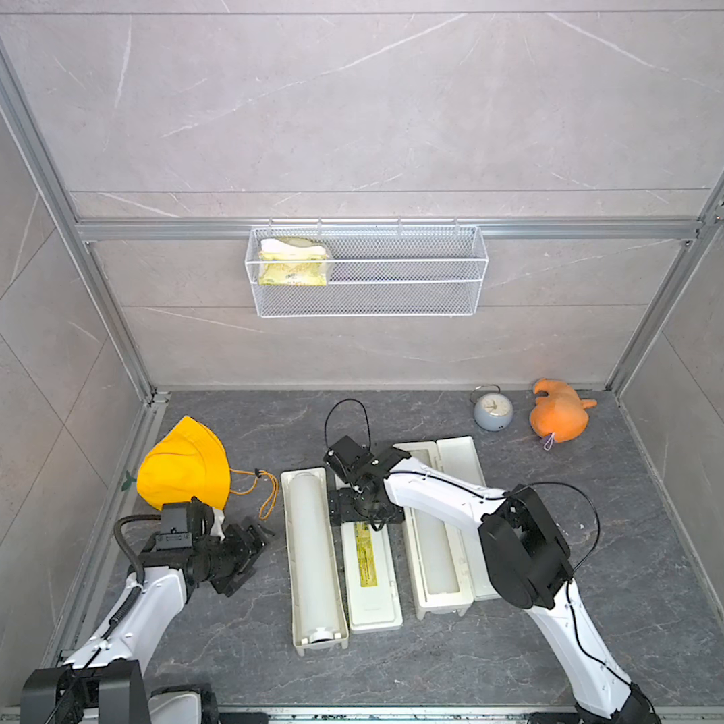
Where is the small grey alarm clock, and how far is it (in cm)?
(492, 410), 113.2 cm
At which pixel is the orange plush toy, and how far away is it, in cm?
(561, 413), 107.7 cm
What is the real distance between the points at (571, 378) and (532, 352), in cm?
15.1
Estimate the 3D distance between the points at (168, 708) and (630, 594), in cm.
79.8
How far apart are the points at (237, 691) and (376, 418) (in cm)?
63.7
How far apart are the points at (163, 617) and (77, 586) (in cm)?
53.1
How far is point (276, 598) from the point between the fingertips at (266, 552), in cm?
9.2
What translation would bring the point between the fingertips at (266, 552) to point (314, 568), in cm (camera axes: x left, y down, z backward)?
-8.7, 2.8, 0.5
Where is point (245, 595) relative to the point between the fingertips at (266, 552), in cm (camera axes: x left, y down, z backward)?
4.3, 8.5, -2.3
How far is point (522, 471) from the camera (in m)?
1.075
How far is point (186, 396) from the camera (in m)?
1.220
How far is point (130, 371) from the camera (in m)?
1.194
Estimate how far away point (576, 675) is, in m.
0.639
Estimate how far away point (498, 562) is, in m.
0.580
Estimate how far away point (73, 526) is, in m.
0.946
